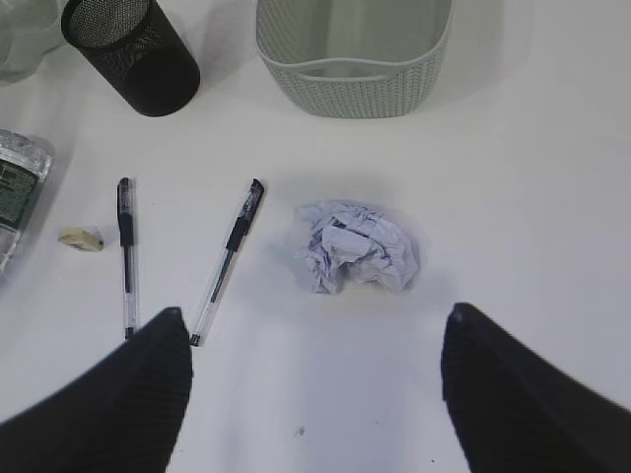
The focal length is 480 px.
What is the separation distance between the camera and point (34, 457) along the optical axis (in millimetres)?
62

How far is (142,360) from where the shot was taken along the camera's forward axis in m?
0.09

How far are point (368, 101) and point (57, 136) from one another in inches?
12.91

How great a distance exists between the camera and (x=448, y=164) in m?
0.41

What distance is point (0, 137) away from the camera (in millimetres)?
450

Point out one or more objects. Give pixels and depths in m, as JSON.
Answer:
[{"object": "waste paper", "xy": [357, 247], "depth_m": 0.353}]

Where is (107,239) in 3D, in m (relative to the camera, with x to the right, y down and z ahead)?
(-0.192, 0.021, 0.448)

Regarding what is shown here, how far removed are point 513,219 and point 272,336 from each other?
0.21 m

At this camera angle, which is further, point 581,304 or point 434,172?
point 434,172

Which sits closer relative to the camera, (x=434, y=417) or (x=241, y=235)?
(x=434, y=417)

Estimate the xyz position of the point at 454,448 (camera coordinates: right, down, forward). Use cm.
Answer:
(9.4, 15.8, 33.4)

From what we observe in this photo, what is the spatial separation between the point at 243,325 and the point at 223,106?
0.706 feet

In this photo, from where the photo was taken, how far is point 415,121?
1.403ft

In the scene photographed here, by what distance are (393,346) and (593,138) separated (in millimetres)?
230

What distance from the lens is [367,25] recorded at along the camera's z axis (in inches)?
18.61

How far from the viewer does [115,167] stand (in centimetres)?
47.5

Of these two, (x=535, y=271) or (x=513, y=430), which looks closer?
(x=513, y=430)

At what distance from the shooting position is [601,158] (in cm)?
38.3
